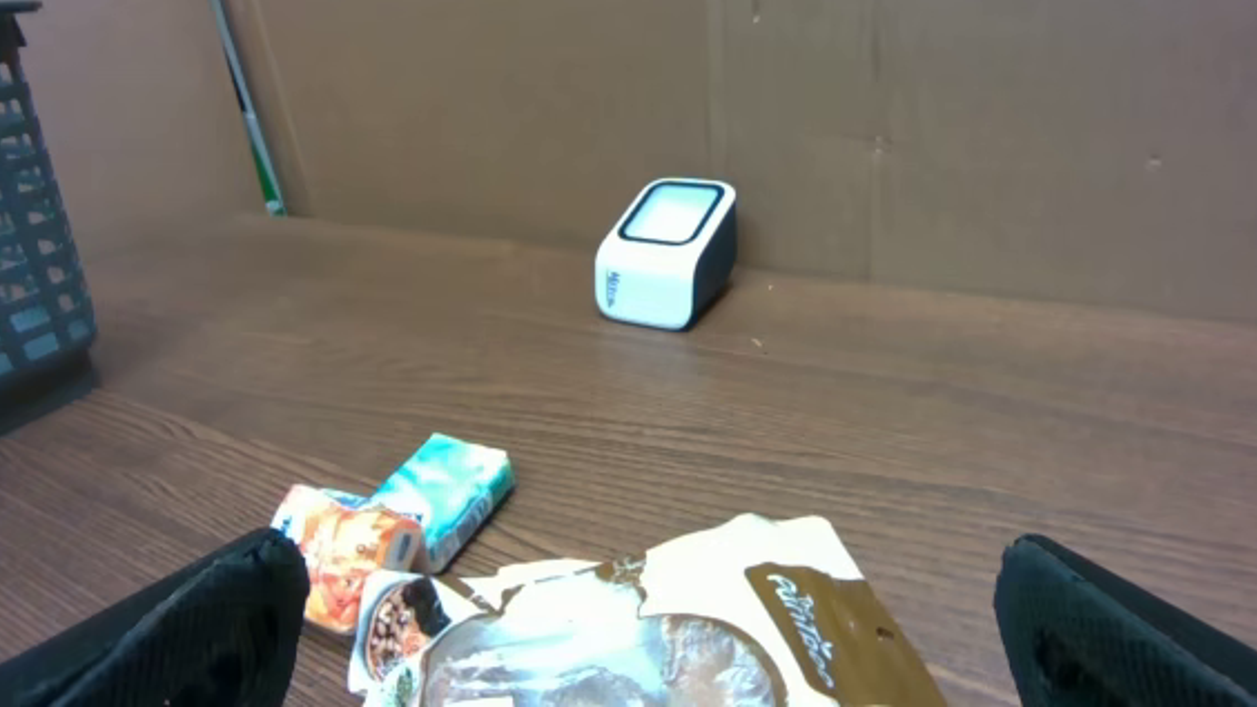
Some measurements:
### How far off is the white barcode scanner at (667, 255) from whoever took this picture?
56.3 centimetres

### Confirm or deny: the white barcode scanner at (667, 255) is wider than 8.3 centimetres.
Yes

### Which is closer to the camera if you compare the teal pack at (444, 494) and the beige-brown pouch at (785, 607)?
The beige-brown pouch

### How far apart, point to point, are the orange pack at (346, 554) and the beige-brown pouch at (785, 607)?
19.0 centimetres

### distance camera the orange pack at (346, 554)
31.7 centimetres

